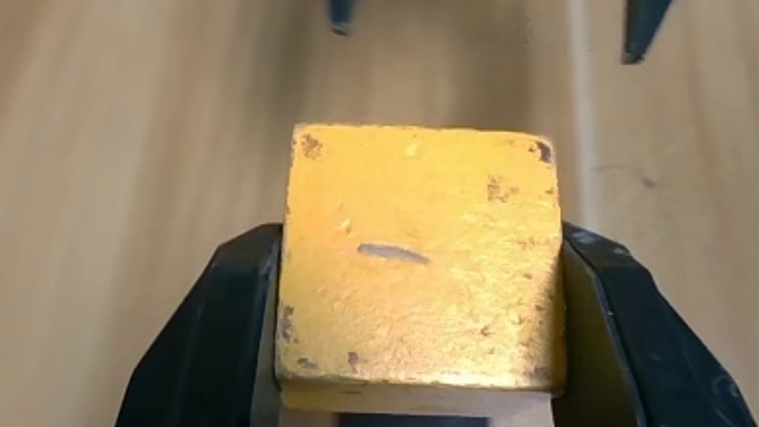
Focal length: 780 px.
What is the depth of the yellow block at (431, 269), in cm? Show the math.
True size: about 3.8 cm
Edge pixels: (282, 267), (558, 272)
Size in pixels = sqrt((558 - 282)^2 + (272 - 267)^2) = 276 px
Distance from the camera = focal length * true size / size in pixels = 780 * 3.8 / 276 = 10.7 cm
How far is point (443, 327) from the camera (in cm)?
10.3
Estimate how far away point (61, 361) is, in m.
0.249
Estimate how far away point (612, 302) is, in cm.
9.4
